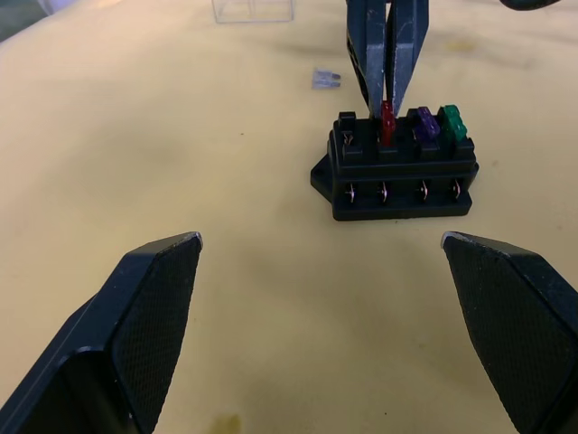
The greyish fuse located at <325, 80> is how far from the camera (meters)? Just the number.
0.225
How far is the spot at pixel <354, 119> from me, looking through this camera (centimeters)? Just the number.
15.7
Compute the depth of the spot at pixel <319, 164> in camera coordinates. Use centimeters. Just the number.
17.7
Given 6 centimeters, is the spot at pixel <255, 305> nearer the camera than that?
No.
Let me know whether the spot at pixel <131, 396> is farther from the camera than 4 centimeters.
Yes.
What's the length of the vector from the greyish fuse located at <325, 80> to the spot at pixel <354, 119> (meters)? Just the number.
0.081
